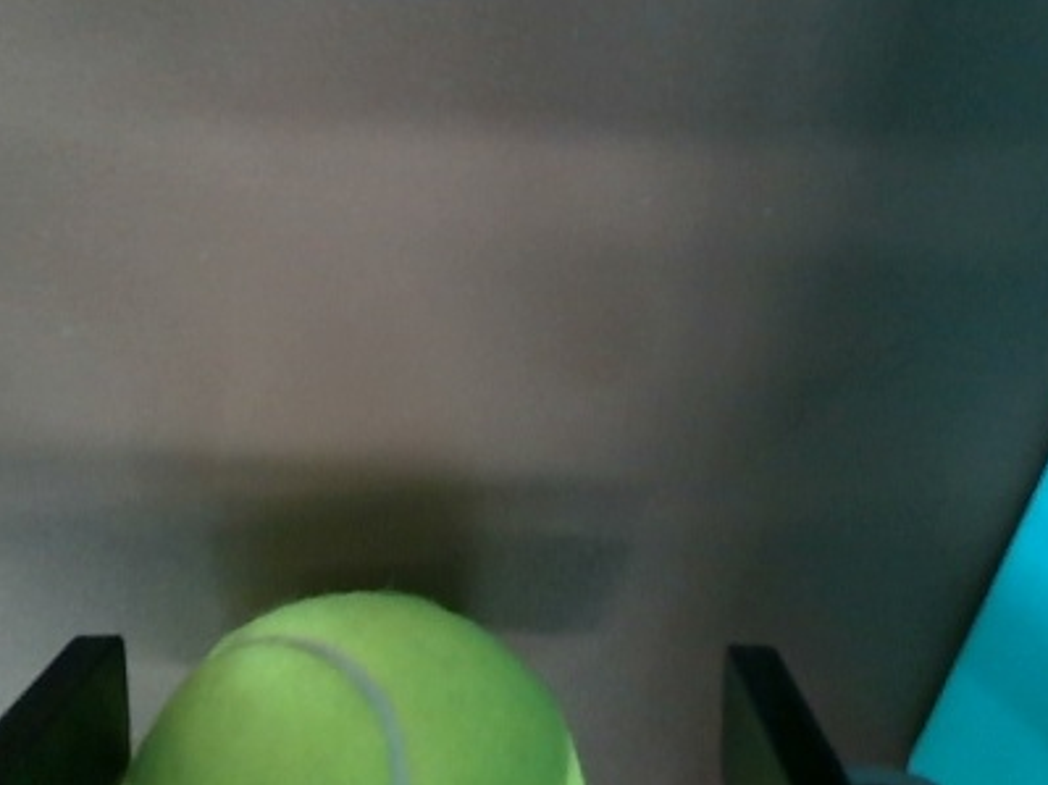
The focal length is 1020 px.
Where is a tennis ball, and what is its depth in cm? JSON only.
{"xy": [363, 762], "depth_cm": 12.4}
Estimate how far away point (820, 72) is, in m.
0.132
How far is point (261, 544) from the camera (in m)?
0.157
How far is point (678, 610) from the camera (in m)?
0.176
